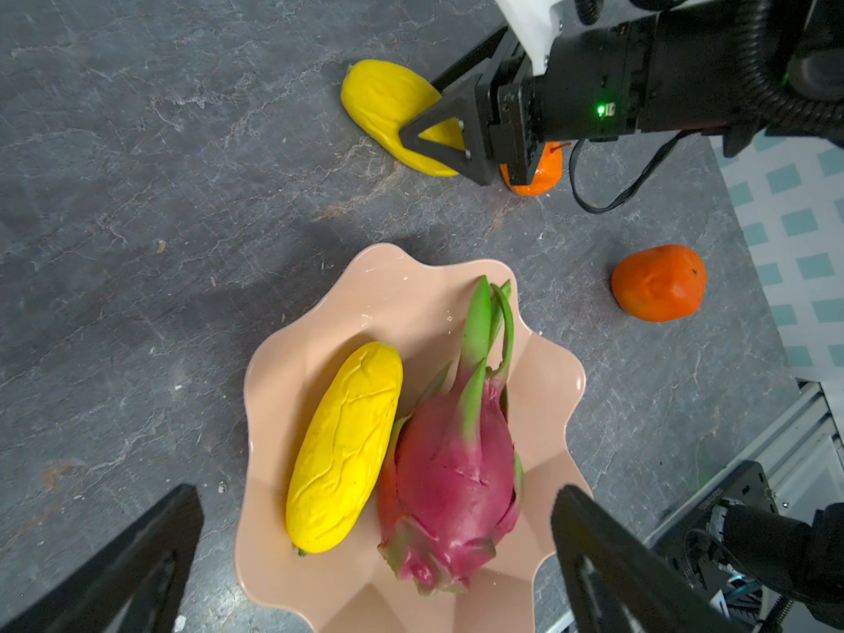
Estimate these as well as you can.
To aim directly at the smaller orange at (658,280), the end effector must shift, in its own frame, down.
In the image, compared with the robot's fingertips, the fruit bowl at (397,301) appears higher.
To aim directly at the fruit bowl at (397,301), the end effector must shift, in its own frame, down.
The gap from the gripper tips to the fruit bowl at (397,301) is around 17.5 cm.
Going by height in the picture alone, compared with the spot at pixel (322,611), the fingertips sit higher.
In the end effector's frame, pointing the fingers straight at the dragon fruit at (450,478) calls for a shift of 4.7 cm to the right and 8.5 cm down.
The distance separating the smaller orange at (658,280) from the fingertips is 38.5 cm.
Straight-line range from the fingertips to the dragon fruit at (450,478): 12.5 cm.
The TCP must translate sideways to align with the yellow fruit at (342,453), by 1.6 cm to the left.
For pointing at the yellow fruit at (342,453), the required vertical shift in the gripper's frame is down.
